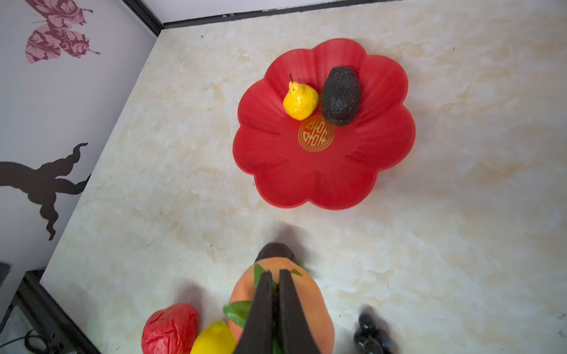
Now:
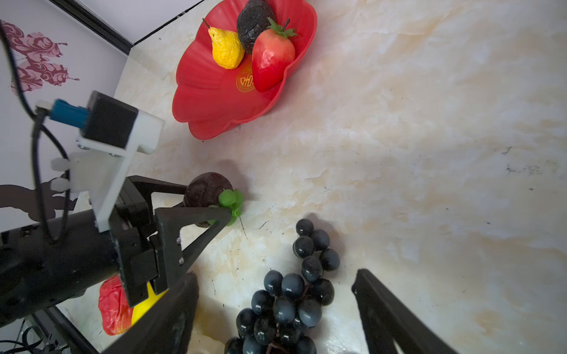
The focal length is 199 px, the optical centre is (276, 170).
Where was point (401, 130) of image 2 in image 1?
[469, 260]
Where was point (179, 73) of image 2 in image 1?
[241, 109]
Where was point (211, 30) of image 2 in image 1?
[293, 84]
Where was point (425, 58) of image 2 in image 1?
[501, 198]
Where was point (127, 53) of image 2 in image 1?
[156, 34]
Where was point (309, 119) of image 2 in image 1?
[377, 210]
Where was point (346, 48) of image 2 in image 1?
[424, 152]
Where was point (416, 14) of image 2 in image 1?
[499, 148]
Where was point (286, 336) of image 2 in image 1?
out of view
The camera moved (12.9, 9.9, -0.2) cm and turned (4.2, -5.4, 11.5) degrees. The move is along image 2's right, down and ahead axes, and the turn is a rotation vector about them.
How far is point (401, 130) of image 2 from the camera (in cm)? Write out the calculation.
Same point in image 1: (469, 260)
Lens distortion: small, but non-square pixels can throw off triangulation
Depth ≈ 19.6 cm
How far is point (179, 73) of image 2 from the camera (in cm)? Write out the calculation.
Same point in image 1: (241, 109)
Lens distortion: small, but non-square pixels can throw off triangulation
Depth ≈ 34.8 cm
